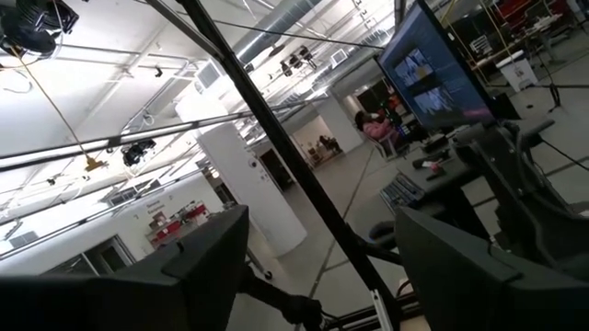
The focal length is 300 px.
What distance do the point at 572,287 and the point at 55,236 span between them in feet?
19.190

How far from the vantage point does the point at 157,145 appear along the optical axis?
4881mm

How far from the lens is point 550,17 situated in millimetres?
4673

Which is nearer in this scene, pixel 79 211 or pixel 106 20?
pixel 106 20

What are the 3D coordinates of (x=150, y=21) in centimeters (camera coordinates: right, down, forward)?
(-138.9, -140.1, 285.6)

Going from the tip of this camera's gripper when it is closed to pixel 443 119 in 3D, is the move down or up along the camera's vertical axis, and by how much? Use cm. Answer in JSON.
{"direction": "up", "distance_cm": 20.5}

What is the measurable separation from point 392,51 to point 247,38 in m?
2.776

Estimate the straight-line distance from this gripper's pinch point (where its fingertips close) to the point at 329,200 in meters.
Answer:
0.648

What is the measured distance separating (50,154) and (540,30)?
21.597 feet

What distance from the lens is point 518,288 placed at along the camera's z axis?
5.5cm

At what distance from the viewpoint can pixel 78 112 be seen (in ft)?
10.729

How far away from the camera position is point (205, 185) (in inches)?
213.57

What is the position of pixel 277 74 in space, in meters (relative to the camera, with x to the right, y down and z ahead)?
(-0.301, -1.625, 5.284)

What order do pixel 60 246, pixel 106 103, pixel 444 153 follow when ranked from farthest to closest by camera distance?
pixel 60 246 > pixel 106 103 > pixel 444 153

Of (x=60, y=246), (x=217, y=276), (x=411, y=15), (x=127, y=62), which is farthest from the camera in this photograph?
(x=60, y=246)

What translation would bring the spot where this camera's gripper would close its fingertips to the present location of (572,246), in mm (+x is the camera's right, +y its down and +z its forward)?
(283, 66, 203)

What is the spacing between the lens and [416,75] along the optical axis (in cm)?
116.3

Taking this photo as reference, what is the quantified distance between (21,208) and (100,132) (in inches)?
65.48

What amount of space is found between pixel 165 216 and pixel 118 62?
9.544 ft

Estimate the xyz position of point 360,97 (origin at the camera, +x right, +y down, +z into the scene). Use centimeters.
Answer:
(117.8, -124.9, 534.2)

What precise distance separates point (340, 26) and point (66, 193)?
515.5 centimetres

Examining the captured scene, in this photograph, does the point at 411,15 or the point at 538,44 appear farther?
the point at 538,44

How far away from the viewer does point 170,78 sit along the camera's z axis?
3807 millimetres

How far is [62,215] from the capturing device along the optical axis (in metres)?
4.573

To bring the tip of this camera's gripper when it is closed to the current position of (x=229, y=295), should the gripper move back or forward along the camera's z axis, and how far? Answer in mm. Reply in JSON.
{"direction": "back", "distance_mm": 23}

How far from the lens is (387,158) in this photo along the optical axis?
15.040ft

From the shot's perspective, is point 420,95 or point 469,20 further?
point 469,20
